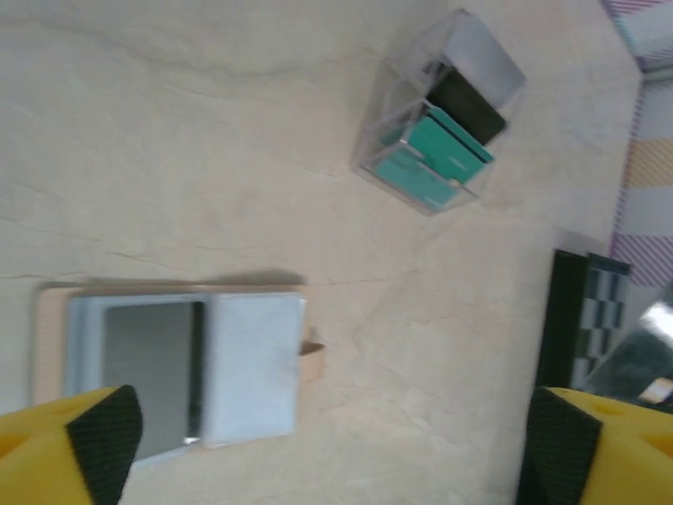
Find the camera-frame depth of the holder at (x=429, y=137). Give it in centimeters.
30.4cm
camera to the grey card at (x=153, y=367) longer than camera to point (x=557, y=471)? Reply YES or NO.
YES
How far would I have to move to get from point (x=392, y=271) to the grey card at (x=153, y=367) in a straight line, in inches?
8.0in
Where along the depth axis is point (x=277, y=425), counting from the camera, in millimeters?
266mm
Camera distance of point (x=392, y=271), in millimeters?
354mm
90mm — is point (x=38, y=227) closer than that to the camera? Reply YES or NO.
NO
